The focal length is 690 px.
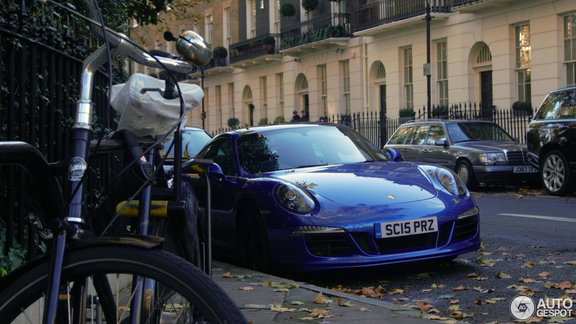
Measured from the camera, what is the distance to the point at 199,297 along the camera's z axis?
5.99 feet

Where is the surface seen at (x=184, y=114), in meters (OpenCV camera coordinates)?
(-0.38, -0.17, 2.53)

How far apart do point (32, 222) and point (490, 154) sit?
13.9 m

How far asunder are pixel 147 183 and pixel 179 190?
41cm

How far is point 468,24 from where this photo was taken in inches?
950

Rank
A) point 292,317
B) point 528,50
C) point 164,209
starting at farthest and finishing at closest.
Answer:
point 528,50 > point 292,317 > point 164,209

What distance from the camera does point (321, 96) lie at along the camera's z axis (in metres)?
33.6

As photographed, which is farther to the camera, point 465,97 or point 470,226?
point 465,97

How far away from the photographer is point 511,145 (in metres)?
15.6

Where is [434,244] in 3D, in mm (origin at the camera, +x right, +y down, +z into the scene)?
(1279, 719, 5965)

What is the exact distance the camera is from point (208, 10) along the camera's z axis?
44844mm

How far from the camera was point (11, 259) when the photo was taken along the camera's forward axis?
377 centimetres

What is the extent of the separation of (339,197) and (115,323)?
3880 mm

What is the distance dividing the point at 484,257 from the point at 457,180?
862mm

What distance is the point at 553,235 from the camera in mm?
7930

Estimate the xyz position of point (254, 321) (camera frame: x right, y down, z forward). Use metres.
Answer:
(-0.21, 0.98, 4.19)

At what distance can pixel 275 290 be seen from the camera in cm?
508

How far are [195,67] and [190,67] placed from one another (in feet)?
0.22

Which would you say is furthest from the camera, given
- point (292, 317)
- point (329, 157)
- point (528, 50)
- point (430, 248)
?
point (528, 50)

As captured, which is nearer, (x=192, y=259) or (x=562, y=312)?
(x=192, y=259)

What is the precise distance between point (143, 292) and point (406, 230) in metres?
3.98

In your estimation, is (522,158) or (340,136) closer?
(340,136)

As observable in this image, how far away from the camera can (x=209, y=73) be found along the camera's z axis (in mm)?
43562
